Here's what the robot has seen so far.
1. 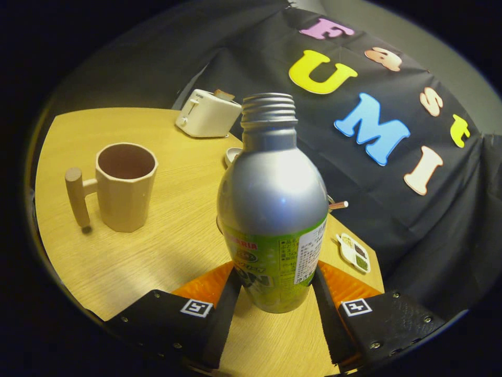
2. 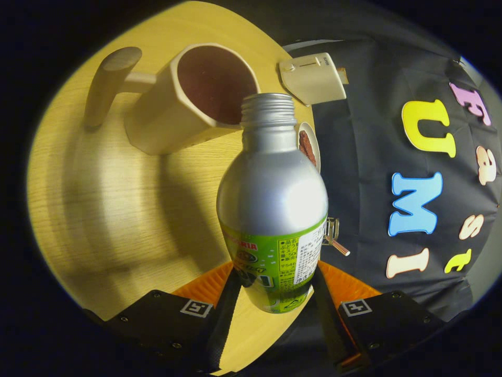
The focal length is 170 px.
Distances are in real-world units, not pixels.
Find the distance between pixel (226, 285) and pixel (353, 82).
0.898 m
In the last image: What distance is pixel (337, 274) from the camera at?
0.100 m
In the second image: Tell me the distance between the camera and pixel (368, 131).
0.554 m
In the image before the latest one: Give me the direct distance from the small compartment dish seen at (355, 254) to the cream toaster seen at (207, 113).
0.663 m
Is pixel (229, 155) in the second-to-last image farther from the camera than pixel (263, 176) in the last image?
yep
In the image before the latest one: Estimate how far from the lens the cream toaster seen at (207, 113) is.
0.493 m
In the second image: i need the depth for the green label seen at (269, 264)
0.085 m
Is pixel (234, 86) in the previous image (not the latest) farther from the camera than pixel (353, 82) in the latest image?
yep
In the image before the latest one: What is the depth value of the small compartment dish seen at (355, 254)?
0.384 m
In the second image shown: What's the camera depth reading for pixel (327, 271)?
0.106 m
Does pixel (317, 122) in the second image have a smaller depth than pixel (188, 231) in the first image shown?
nope
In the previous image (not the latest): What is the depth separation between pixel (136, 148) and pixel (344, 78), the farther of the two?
0.349 m
